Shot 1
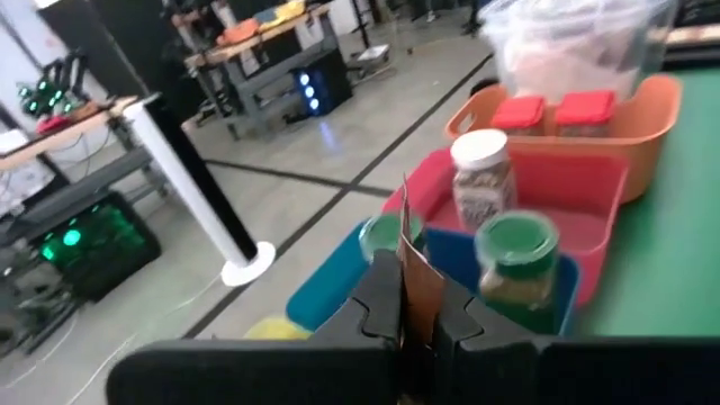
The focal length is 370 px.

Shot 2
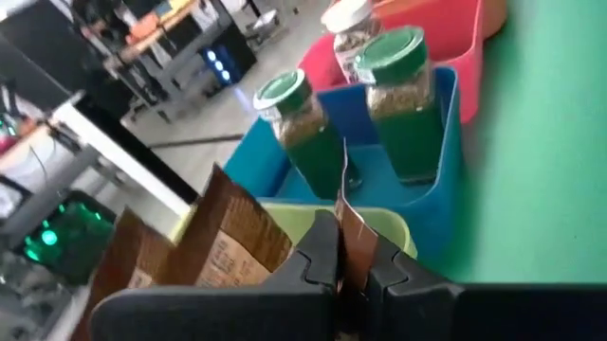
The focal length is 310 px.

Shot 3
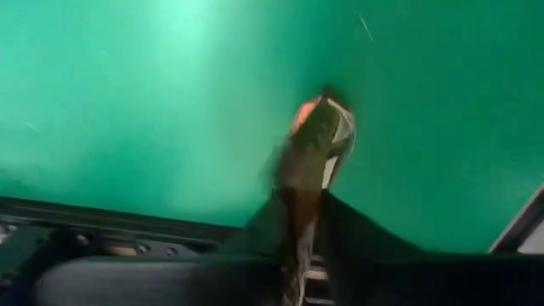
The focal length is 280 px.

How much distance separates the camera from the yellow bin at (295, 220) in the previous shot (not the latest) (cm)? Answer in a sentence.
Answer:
Along the camera's viewing axis, the yellow bin at (295, 220) in the previous shot (not the latest) is 20.1 cm out.
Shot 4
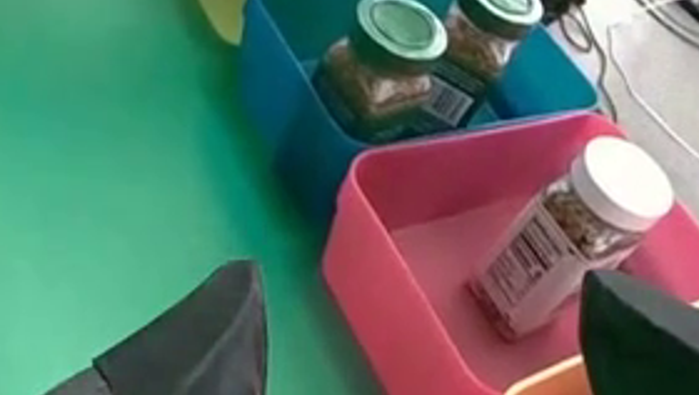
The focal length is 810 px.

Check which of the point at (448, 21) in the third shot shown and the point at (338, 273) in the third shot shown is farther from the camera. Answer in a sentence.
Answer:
Of the point at (448, 21) in the third shot shown and the point at (338, 273) in the third shot shown, the one with the larger depth is the point at (448, 21) in the third shot shown.
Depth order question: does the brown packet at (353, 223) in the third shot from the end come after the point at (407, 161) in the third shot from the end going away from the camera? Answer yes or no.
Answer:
no
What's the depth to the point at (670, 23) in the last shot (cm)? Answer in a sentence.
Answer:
The depth at the point at (670, 23) in the last shot is 263.0 cm.
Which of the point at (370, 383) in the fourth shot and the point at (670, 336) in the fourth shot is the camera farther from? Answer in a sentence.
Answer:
Depth comparison of the point at (370, 383) in the fourth shot and the point at (670, 336) in the fourth shot: the farther is the point at (370, 383) in the fourth shot.
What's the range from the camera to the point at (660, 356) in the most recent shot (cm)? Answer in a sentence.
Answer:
The depth at the point at (660, 356) in the most recent shot is 8.4 cm.
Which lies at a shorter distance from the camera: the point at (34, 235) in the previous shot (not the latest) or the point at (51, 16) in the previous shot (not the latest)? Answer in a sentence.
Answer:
Of the two, the point at (34, 235) in the previous shot (not the latest) and the point at (51, 16) in the previous shot (not the latest), the one nearest the camera is the point at (51, 16) in the previous shot (not the latest).
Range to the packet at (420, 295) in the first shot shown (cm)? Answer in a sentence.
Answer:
Relative to the camera, the packet at (420, 295) in the first shot shown sits at a depth of 7.8 cm.
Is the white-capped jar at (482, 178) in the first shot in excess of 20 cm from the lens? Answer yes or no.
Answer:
yes
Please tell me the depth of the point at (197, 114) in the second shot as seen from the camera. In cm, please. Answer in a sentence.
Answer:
Measured from the camera, the point at (197, 114) in the second shot is 342.3 cm away.
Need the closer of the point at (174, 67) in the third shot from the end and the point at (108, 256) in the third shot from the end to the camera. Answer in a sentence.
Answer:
Out of the point at (174, 67) in the third shot from the end and the point at (108, 256) in the third shot from the end, closest to the camera is the point at (108, 256) in the third shot from the end.
